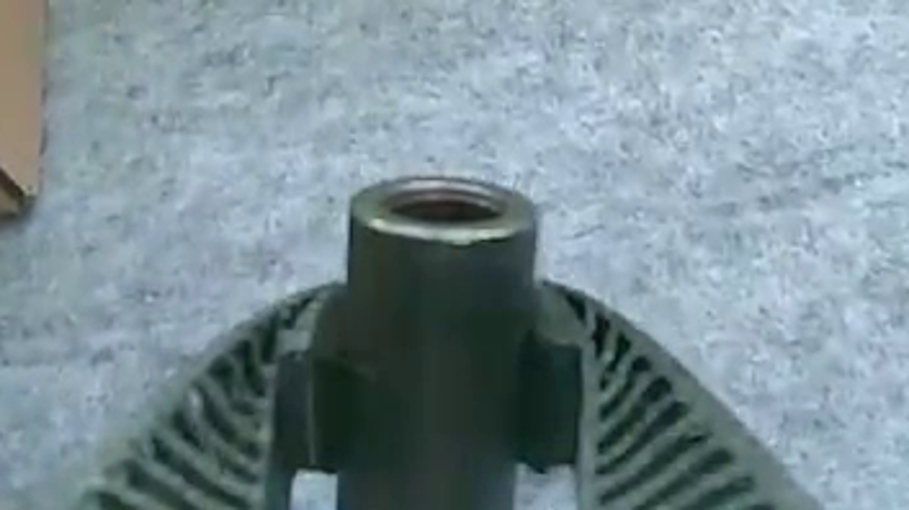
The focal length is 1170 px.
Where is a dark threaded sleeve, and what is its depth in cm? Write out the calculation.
Pixel: (433, 454)
Opposite edges: (312, 376), (531, 376)
Size in pixels = 531 - 312 = 219 px
Actual size: about 2.1 cm
Depth = focal length * actual size / size in pixels = 1170 * 2.1 / 219 = 11.2 cm
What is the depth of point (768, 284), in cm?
20.8
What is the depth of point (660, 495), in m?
0.093
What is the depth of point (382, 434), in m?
0.112
